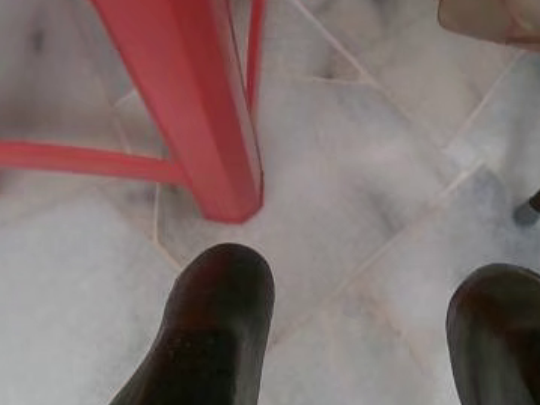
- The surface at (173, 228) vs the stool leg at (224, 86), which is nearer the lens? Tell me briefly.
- The stool leg at (224, 86) is closer.
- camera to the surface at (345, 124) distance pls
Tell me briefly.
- 71.9cm, roughly.
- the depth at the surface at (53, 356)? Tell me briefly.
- Roughly 64.2cm from the viewpoint.
